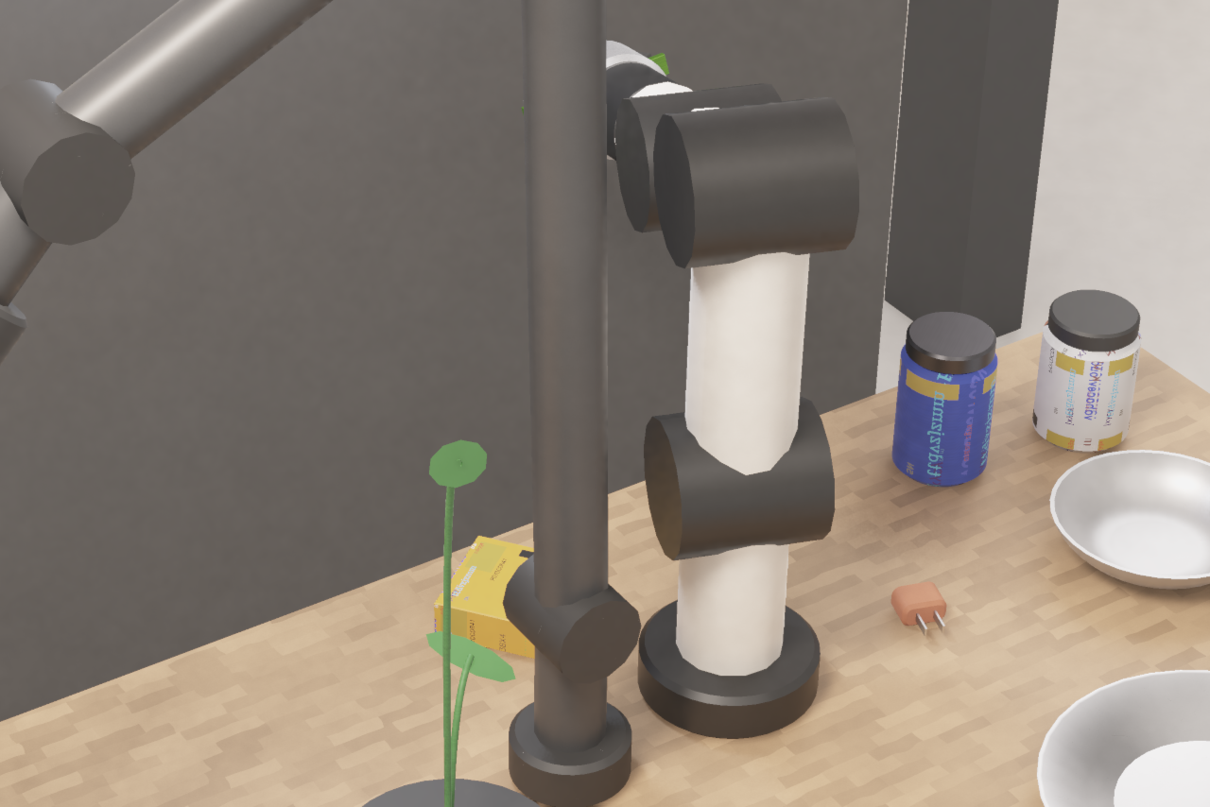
### I want to know how far the charger located at (919,605) is from the camera. A rough figure will do. Don't use digits.
One hundred ninety-two centimetres

### Need depth of the jar located at (944,399) from the camera. A rough figure will do. Don't use digits.
Two hundred one centimetres

### How far away from the viewer does the spot at (944,325) sit? A rough figure will do. Don't use digits.
Two hundred three centimetres

### Which would the camera see as farther away: the bowl located at (1138,516) or the spot at (953,301)?
The spot at (953,301)

### For the log: distance between the jar located at (944,399) and the spot at (953,301)? A rough figure will do. Don't use digits.
One hundred fifty-nine centimetres

### Need depth of the spot at (955,390) from the camera. A rough figure will do. Don't use digits.
Two hundred one centimetres

### Say the depth of the spot at (938,636). A rough figure will do. Don't use digits.
One hundred ninety-two centimetres

### Give me the range from the camera to the spot at (494,144). A rough figure will do. Don't use digits.
Two hundred eighteen centimetres

